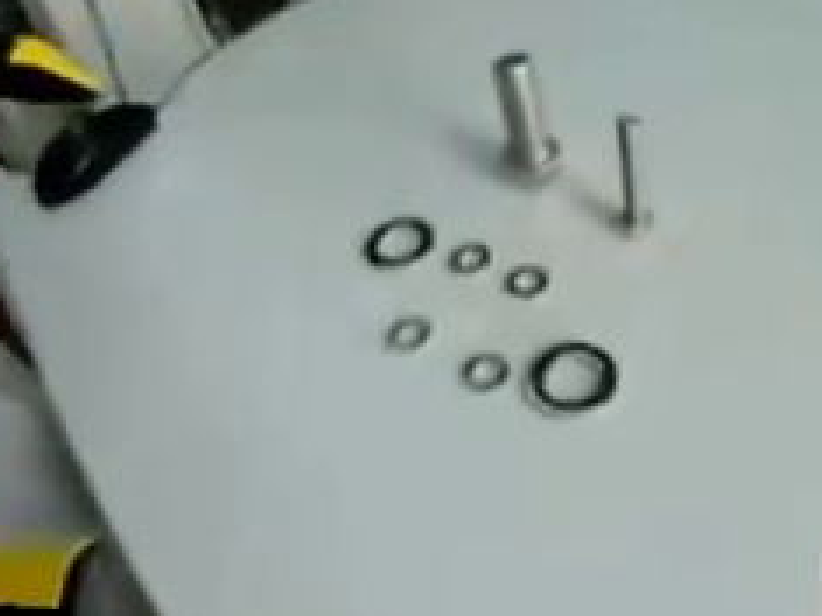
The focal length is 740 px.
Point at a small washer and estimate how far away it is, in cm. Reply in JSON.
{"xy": [599, 358], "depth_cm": 28.6}
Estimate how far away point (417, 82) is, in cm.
48.0
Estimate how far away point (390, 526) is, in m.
0.25
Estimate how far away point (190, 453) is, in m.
0.30
